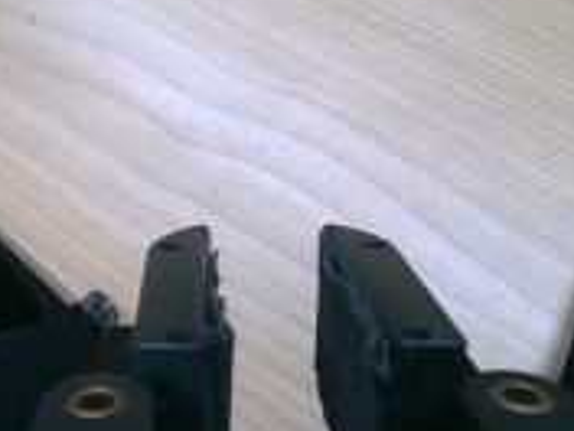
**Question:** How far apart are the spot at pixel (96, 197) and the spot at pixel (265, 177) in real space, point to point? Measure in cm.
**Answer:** 5.0 cm

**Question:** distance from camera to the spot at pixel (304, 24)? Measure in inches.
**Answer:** 8.9 in

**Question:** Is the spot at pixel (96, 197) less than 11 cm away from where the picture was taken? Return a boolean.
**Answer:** false

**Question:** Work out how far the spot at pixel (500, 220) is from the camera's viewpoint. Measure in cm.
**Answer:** 20.1 cm

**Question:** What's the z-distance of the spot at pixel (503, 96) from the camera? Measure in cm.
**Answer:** 21.6 cm

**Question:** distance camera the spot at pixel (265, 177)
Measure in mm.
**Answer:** 205 mm

